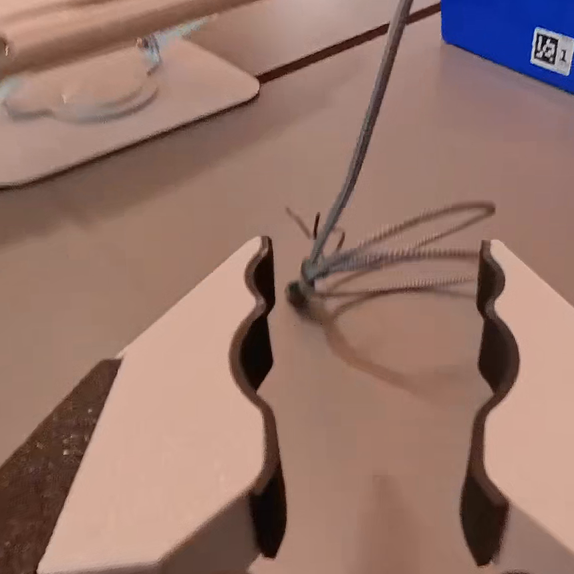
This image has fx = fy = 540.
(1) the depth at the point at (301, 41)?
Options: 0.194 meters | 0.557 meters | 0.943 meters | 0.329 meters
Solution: 0.557 meters
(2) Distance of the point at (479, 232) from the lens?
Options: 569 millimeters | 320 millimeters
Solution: 320 millimeters
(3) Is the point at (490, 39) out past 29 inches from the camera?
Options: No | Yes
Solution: No
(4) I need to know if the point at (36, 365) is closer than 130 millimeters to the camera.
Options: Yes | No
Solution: No
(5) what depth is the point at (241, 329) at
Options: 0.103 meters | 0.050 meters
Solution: 0.103 meters
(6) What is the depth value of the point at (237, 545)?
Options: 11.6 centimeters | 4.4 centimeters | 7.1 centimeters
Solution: 7.1 centimeters
